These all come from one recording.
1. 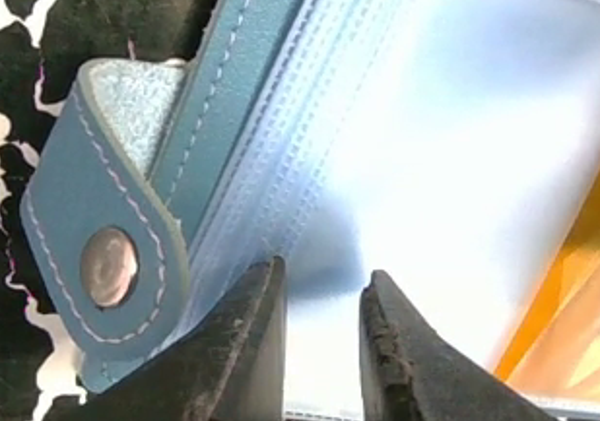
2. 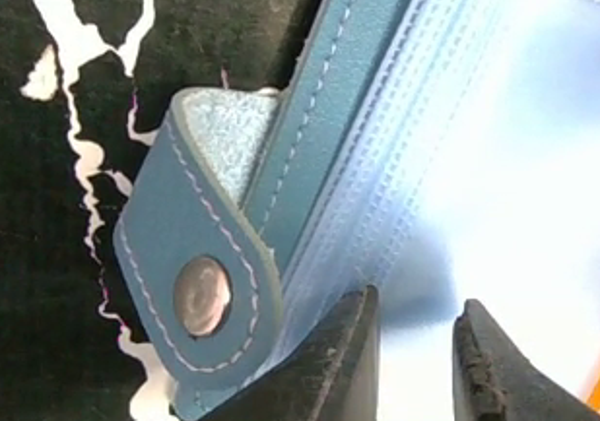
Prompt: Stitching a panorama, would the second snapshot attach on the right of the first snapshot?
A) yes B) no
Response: B

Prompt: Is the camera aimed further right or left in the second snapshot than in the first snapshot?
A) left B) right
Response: A

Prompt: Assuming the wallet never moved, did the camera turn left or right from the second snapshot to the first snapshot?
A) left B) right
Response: B

